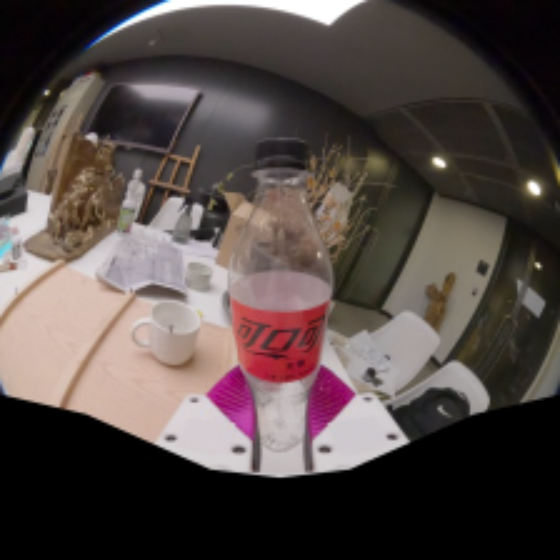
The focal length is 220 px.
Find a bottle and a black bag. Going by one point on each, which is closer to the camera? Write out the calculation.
Bottle: at (281, 268), depth ≈ 8.2 cm
Black bag: at (433, 411), depth ≈ 56.6 cm
Depths: 8.2 < 56.6
Answer: bottle
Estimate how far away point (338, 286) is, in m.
3.375
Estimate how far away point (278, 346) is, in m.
0.090
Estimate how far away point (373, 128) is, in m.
2.373
